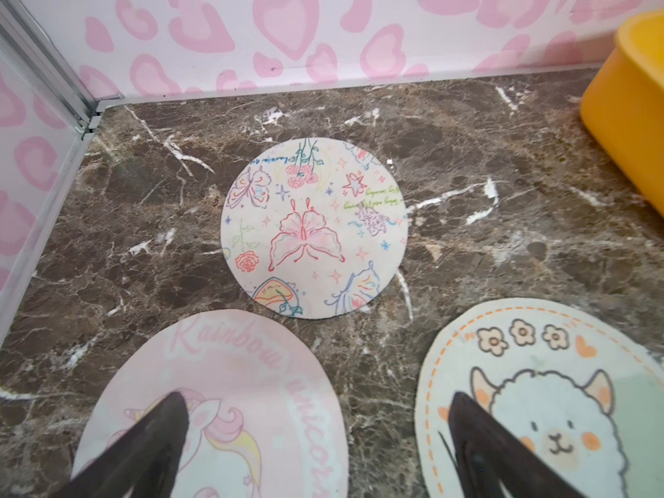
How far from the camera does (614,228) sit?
0.820 feet

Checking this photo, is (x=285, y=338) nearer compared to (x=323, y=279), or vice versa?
(x=285, y=338)

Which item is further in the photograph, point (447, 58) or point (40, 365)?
point (447, 58)

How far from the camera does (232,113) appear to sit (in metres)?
0.32

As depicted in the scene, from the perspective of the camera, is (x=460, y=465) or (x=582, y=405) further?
(x=582, y=405)

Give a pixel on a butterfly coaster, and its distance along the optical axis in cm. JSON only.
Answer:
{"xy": [313, 229], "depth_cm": 24.9}

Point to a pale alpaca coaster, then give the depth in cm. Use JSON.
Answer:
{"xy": [574, 410], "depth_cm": 19.1}

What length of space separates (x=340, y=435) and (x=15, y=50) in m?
0.47

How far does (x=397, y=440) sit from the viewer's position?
7.23 inches

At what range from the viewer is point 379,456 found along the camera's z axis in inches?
7.07

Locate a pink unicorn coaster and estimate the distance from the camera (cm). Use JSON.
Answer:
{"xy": [228, 389], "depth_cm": 19.4}

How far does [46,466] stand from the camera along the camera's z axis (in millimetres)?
174

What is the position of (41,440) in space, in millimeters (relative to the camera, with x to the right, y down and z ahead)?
(-197, 122, 180)

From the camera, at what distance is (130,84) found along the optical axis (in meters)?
0.35

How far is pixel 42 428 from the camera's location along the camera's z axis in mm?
183

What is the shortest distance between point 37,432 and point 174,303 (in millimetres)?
114

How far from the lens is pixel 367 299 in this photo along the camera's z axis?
0.22 metres

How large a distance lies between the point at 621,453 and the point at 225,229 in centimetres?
31.3

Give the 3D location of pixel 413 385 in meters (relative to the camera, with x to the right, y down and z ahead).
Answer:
(0.056, 0.089, 0.197)
